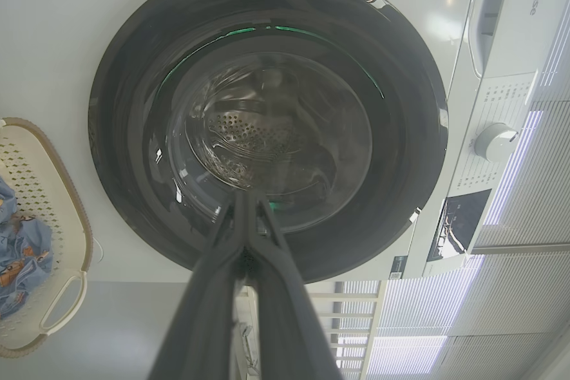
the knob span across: 5.2 cm
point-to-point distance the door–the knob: 14.0 cm
